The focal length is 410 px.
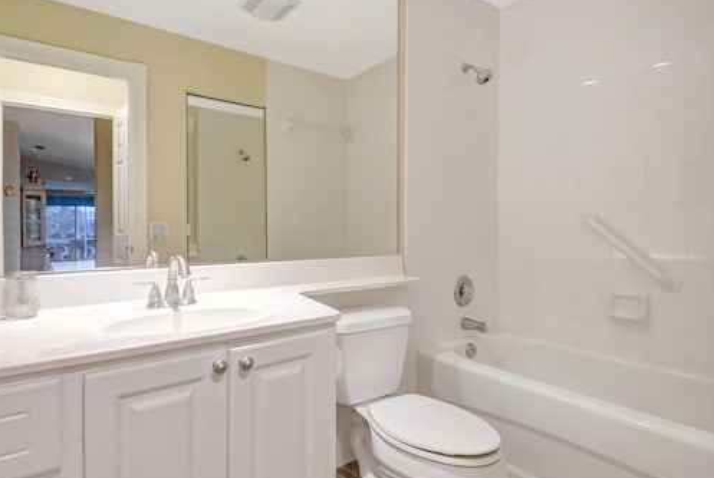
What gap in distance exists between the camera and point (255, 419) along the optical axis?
1.10 m

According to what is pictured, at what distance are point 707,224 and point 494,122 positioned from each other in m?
1.11

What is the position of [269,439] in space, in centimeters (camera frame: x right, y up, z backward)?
(-24, -56, -113)

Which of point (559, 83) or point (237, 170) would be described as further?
point (559, 83)

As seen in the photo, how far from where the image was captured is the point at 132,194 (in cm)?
135

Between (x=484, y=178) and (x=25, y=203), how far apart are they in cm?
210

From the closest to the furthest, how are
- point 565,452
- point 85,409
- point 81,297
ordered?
point 85,409 < point 81,297 < point 565,452

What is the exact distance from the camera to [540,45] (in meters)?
2.23

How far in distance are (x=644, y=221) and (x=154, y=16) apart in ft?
7.18

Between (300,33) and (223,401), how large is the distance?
152cm

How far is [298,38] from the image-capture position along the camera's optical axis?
5.79ft

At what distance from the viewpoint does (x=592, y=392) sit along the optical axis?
2.01 m

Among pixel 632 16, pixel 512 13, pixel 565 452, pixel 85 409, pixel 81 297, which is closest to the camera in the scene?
pixel 85 409

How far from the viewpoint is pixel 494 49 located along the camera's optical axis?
237cm

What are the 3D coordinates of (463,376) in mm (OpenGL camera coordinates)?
(476, -620, -1869)

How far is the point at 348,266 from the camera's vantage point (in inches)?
73.9

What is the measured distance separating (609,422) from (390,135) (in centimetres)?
143

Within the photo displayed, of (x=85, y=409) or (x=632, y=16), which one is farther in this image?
(x=632, y=16)

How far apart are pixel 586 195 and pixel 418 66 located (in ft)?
3.47

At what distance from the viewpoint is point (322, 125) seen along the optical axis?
6.12ft

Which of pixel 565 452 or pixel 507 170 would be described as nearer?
pixel 565 452

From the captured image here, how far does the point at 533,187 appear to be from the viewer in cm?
229

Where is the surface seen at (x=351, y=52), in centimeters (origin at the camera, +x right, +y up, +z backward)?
(-3, 88, -190)
